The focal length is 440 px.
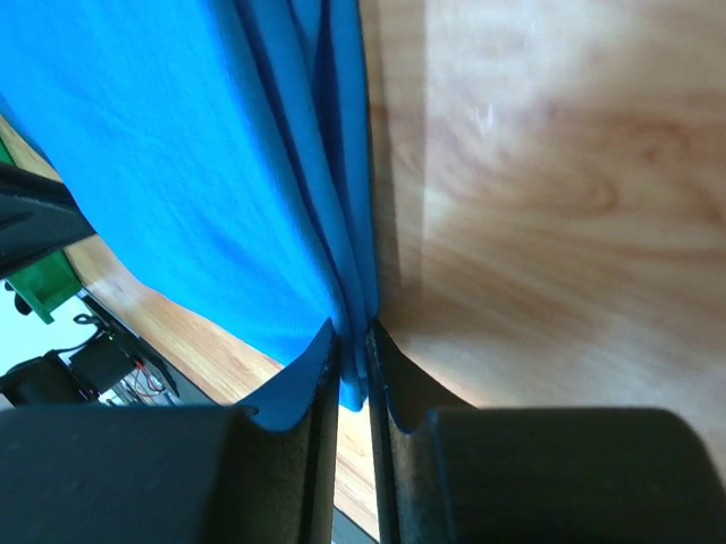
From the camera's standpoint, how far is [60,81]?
16.0 centimetres

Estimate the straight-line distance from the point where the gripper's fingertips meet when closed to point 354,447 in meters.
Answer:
0.124

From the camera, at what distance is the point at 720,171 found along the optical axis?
0.062m

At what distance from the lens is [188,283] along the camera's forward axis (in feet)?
0.671

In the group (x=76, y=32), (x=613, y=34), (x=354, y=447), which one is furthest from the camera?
(x=354, y=447)

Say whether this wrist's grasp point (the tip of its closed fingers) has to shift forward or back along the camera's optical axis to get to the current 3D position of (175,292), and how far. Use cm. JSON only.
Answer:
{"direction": "forward", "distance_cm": 7.8}

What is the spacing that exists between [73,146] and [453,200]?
17.8cm

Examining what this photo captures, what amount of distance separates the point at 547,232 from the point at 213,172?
9.6 centimetres

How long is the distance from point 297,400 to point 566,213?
61 mm

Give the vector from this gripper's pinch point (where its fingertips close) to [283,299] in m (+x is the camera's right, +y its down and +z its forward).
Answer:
(-0.025, -0.010, 0.005)

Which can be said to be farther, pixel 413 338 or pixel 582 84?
pixel 413 338

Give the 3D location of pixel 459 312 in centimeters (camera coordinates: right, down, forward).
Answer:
(2.7, 1.1, 11.7)

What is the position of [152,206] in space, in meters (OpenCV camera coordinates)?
(-0.083, -0.026, 0.177)

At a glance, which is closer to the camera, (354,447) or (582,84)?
(582,84)

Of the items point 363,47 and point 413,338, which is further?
point 413,338

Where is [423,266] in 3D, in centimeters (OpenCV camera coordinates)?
(1.7, -0.1, 11.6)

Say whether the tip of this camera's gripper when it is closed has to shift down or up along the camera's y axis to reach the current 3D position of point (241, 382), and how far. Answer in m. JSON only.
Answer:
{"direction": "down", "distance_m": 0.065}

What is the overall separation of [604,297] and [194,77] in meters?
0.105

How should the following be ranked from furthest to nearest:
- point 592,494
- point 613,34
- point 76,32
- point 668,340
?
1. point 76,32
2. point 668,340
3. point 613,34
4. point 592,494

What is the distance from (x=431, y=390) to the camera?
87mm

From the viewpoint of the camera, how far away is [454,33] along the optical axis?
0.074 m

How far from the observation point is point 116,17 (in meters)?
0.114

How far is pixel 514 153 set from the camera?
0.080 m

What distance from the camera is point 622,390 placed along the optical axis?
0.318ft

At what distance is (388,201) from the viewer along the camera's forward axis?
0.110 metres

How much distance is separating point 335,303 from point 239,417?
8.3 cm
